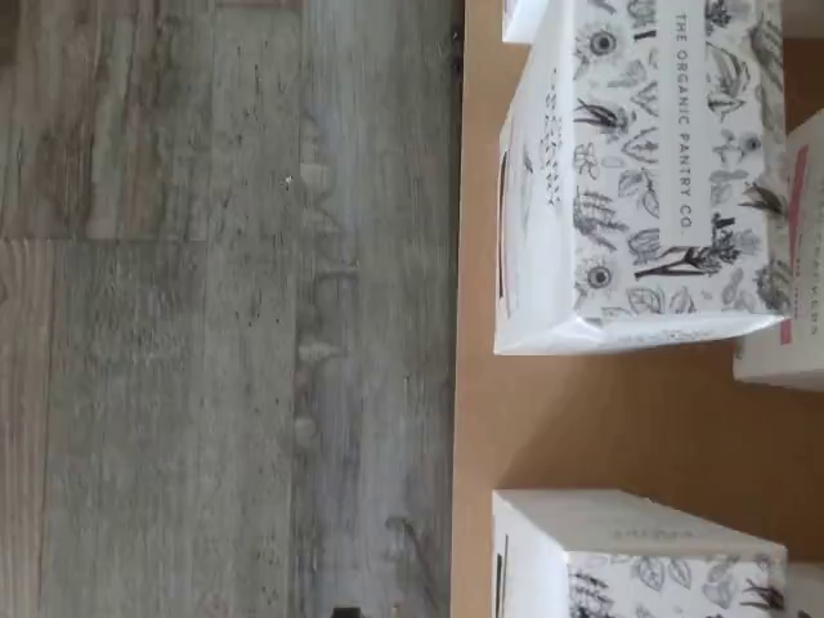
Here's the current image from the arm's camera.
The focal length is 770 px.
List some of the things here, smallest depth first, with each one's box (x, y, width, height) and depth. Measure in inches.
- white floral box: [494, 0, 297, 354], 9.0 in
- white floral box: [493, 491, 294, 127], 9.0 in

